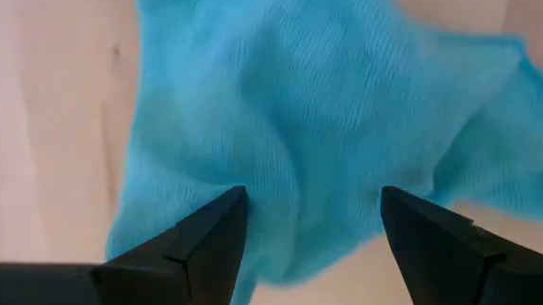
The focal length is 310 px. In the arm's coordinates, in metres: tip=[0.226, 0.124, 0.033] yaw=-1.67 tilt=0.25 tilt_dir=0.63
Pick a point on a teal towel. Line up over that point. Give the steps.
Teal towel: at (318, 101)
Going straight down, the gripper lands at: (321, 190)
Gap right in the picture ≈ -0.002 m
Gap up in the picture ≈ 0.036 m
Picture right, in the arm's axes = (cos(yaw), sin(yaw)) = (cos(-1.67), sin(-1.67)) = (-0.099, -0.995)
Picture up, in the arm's axes = (-sin(yaw), cos(yaw)) = (0.995, -0.099)
Move = gap right * picture right + gap up * picture up = -0.002 * (-0.099, -0.995) + 0.036 * (0.995, -0.099) = (0.036, -0.002) m
New position = tip + move = (0.226, 0.124) + (0.036, -0.002) = (0.262, 0.122) m
Length of the move = sqrt(0.036^2 + (-0.002)^2) = 0.036 m
Lined up already (within 0.02 m)? 0.036 >= 0.02, so no
